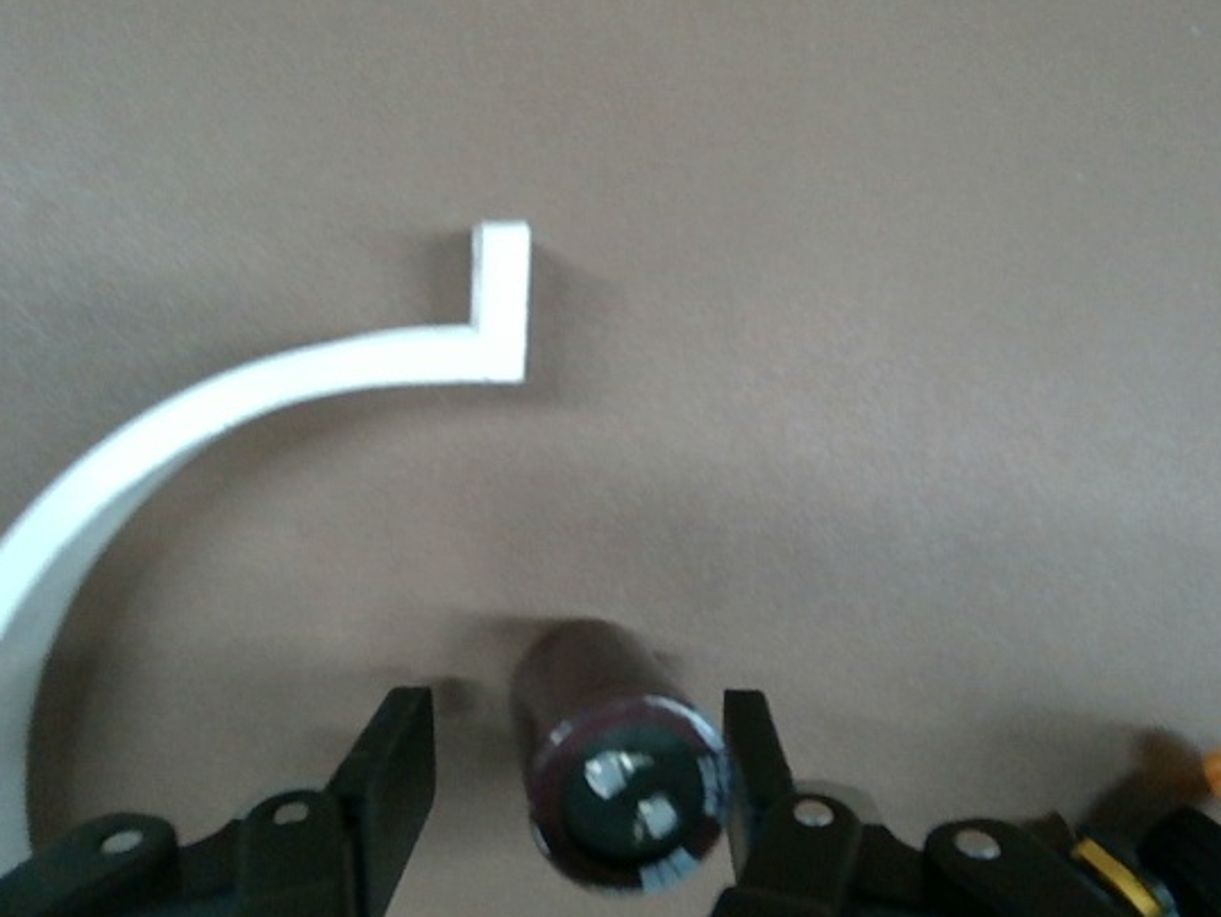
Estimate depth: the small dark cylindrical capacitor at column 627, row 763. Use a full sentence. Seen from the camera, the small dark cylindrical capacitor at column 627, row 763 lies at a depth of 12.2 centimeters.
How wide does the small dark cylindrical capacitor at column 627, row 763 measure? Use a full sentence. The estimated width of the small dark cylindrical capacitor at column 627, row 763 is 2.8 centimeters.
